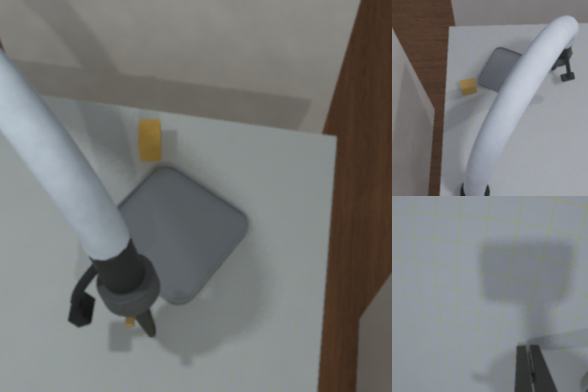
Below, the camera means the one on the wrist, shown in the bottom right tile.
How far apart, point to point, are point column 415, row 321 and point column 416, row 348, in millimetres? 37 millimetres
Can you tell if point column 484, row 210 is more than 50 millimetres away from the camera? Yes
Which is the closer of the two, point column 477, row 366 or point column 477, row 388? Point column 477, row 366
